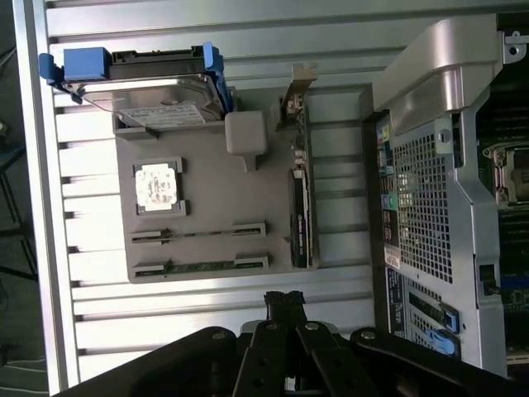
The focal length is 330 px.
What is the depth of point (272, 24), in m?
0.369
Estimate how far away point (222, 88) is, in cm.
25.6
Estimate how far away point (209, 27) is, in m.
0.368
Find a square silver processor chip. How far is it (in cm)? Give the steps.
Position in the image: (157, 193)
Endpoints: (154, 164), (158, 210)
Apparent size = √((158 − 154)² + (210 − 164)²) = 46 px
Actual size ≈ 5.0 cm
Depth = focal length × actual size / apparent size = 330 × 5.0 / 46 = 35.9 cm
